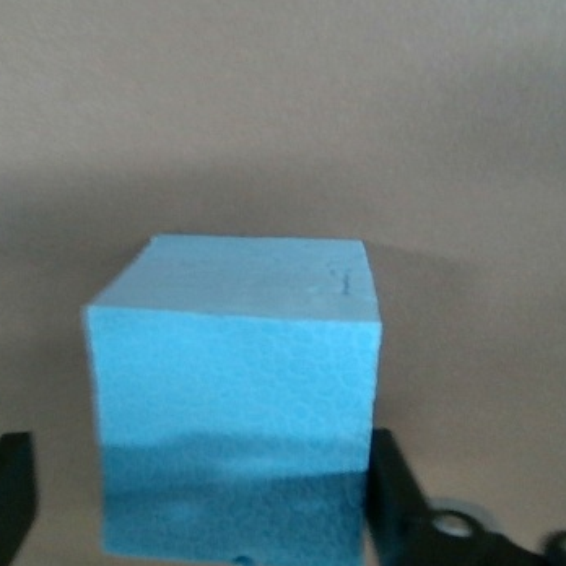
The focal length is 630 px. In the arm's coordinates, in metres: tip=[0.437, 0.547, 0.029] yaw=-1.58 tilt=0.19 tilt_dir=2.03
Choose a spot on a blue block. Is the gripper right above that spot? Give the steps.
Blue block: pixel (236, 397)
Spot straight below the gripper: (198, 449)
Offset right in the image: about 0.015 m
Offset up in the image: about 0.029 m
Image right, in the arm's axes = (cos(yaw), sin(yaw)) = (cos(-1.58), sin(-1.58)) = (-0.009, -1.000)
Image up, in the arm's axes = (-sin(yaw), cos(yaw)) = (1.000, -0.009)
Move = offset right * image right + offset up * image up = 0.015 * (-0.009, -1.000) + 0.029 * (1.000, -0.009) = (0.029, -0.015) m
Goal = tip + move = (0.437, 0.547) + (0.029, -0.015) = (0.466, 0.532) m
Distance to move = sqrt(0.029^2 + (-0.015)^2) = 0.033 m
Lined up (within 0.02 m)? 0.033 >= 0.02, so no
